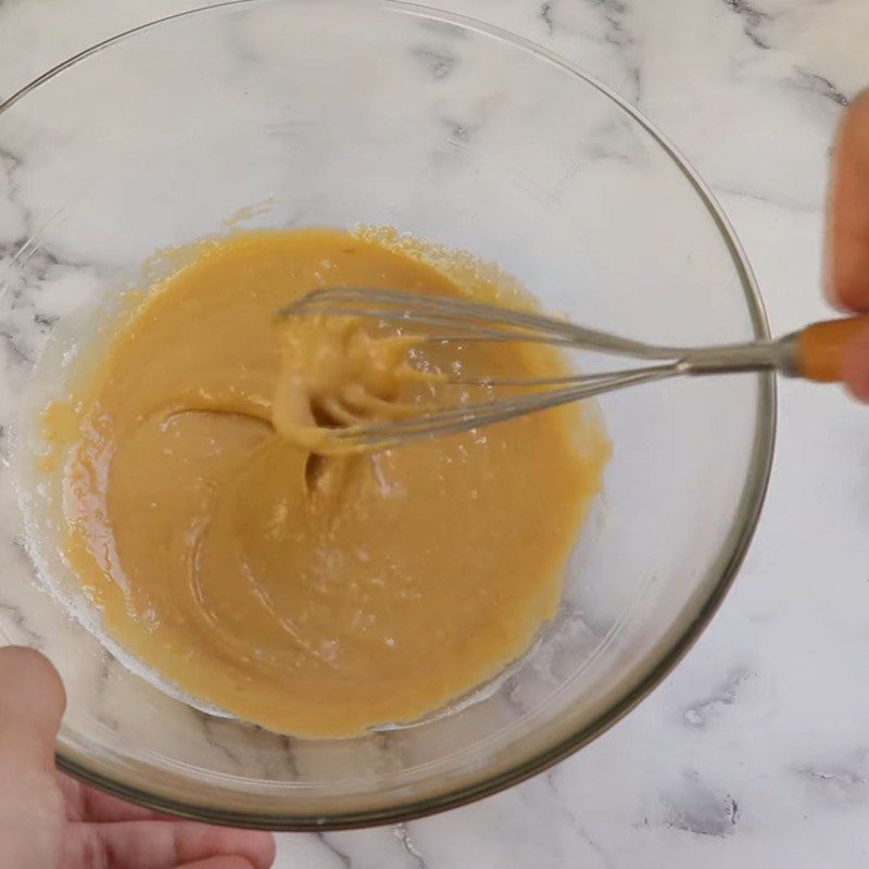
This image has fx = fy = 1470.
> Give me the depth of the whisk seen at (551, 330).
417mm or so.
